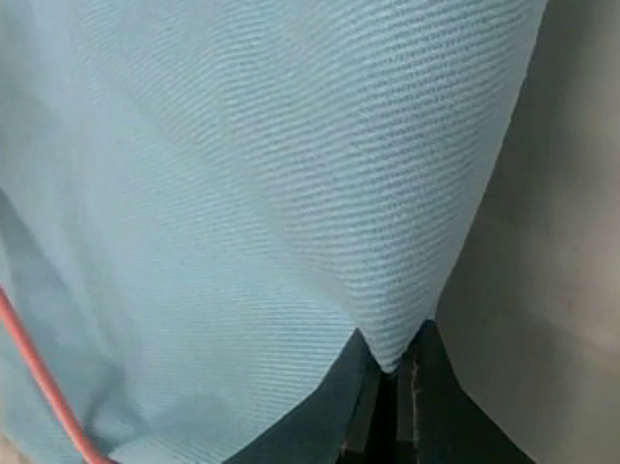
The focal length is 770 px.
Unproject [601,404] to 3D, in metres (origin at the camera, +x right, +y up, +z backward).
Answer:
(0.059, -0.035, -0.149)

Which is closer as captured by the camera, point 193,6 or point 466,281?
point 466,281

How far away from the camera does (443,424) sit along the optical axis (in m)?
0.091

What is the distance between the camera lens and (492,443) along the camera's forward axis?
85mm

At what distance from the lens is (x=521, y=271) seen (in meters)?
0.159

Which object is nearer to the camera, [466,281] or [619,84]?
[619,84]

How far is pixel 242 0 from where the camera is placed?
0.568 ft

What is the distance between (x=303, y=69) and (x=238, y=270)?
71mm

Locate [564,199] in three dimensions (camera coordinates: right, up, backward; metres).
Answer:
(0.050, 0.006, -0.147)

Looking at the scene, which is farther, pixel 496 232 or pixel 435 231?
pixel 496 232

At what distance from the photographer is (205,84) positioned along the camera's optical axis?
18.8cm

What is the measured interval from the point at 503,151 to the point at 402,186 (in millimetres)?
35

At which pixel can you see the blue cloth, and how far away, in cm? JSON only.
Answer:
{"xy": [289, 59], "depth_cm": 15.4}

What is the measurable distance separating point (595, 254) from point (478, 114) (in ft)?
0.131

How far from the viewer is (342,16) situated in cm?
13.4

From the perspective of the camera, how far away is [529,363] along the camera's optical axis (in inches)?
6.38

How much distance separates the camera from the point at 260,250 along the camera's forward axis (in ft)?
0.636

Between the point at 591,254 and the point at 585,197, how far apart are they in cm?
1.1
